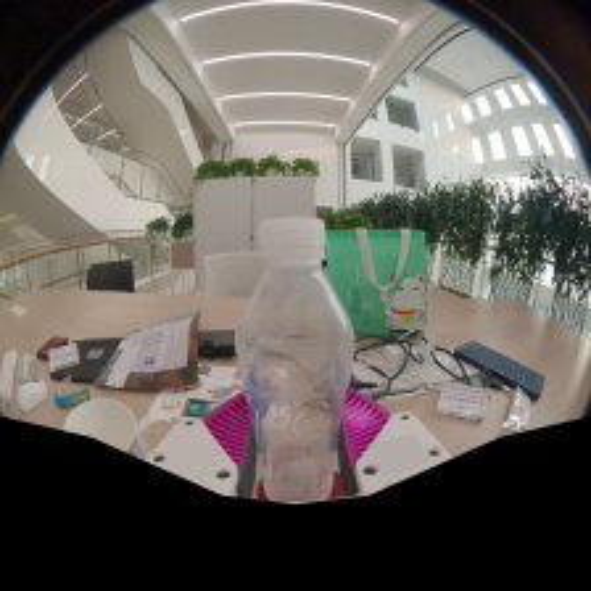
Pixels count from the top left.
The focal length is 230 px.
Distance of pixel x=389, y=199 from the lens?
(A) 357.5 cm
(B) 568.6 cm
(A) 357.5 cm
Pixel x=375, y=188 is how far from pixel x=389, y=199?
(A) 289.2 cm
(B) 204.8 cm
(A) 289.2 cm
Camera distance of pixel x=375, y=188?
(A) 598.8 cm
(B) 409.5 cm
(A) 598.8 cm
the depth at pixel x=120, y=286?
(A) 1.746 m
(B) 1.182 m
(B) 1.182 m
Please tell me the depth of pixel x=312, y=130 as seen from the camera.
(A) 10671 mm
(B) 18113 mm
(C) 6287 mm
(C) 6287 mm
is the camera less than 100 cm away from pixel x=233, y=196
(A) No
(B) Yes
(A) No
